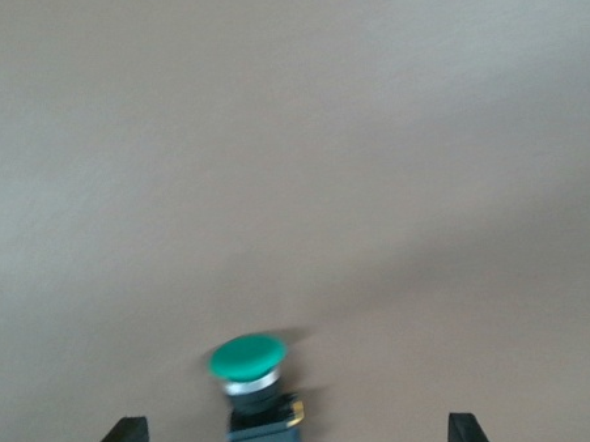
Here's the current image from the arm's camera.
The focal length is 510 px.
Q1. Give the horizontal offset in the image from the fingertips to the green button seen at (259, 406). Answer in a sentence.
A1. Lining my fingers up with the green button seen at (259, 406) takes a sideways move of 3 cm to the left.

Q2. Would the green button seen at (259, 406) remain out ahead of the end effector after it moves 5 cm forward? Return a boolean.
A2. True

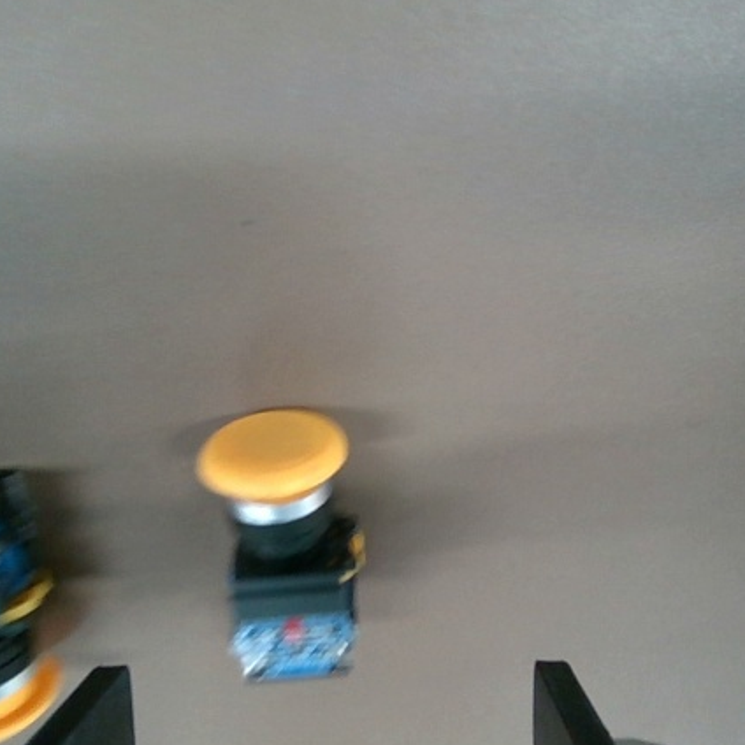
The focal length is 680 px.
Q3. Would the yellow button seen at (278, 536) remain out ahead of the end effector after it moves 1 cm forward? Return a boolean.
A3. True

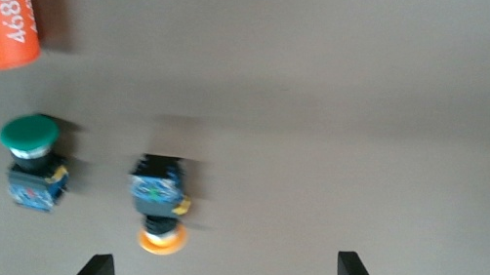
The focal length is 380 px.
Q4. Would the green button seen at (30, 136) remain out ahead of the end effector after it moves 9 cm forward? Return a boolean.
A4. True

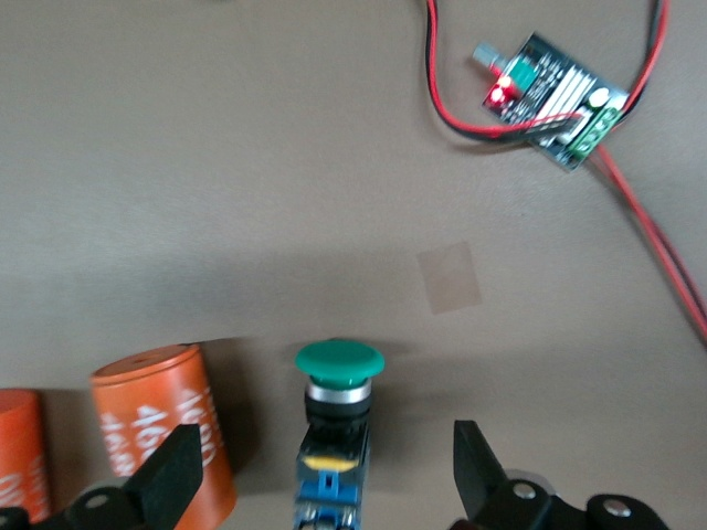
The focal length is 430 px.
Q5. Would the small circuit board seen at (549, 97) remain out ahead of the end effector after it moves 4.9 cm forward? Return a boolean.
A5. False

